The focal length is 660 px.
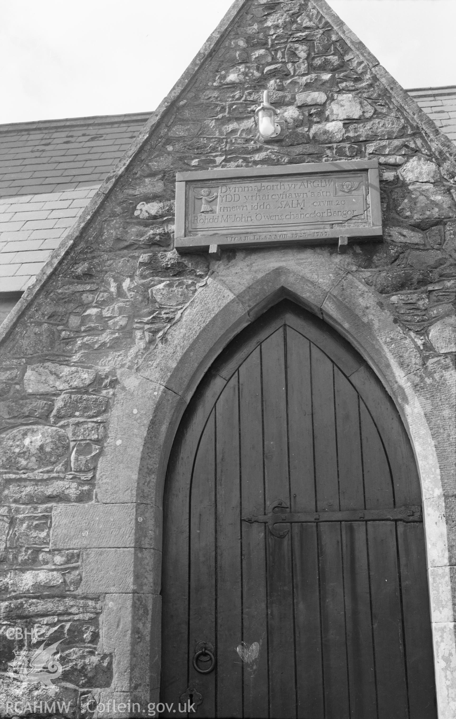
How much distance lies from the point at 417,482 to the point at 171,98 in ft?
9.64

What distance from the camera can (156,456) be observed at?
3904mm

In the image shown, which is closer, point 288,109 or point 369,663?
point 369,663

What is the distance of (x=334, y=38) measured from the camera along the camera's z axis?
14.6 feet

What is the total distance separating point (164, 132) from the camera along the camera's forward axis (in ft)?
14.4

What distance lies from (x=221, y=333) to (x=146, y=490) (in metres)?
1.06

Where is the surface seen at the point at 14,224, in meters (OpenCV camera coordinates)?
(-1.99, -1.26, 6.15)

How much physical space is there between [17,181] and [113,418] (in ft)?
13.4

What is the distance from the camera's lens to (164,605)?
386 cm

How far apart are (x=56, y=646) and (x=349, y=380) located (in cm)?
227

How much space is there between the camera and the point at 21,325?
4.08 meters

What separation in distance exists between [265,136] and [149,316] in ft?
4.58

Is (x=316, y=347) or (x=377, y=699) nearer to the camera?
(x=377, y=699)

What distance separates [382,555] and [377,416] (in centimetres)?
82

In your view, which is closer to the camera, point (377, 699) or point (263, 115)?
point (377, 699)

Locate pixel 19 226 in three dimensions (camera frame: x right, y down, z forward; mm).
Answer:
(-1928, -1233, 6105)

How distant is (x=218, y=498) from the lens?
4023 millimetres

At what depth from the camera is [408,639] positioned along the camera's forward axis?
3.66 meters

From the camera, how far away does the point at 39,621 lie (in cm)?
358

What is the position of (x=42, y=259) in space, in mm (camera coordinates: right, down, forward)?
(-1557, -838, 5562)

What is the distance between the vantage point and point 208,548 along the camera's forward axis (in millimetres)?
3939
